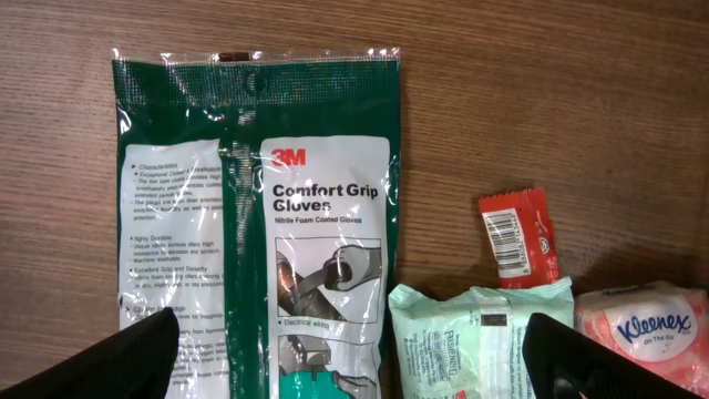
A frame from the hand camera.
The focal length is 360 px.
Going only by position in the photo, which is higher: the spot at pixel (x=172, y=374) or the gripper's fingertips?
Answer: The gripper's fingertips
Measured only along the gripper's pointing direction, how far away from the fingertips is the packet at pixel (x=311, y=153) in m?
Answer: 0.098
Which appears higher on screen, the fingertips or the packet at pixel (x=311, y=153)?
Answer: The packet at pixel (x=311, y=153)
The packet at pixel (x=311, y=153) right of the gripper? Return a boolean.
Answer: False
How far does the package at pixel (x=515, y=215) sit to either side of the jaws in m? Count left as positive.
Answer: -0.081
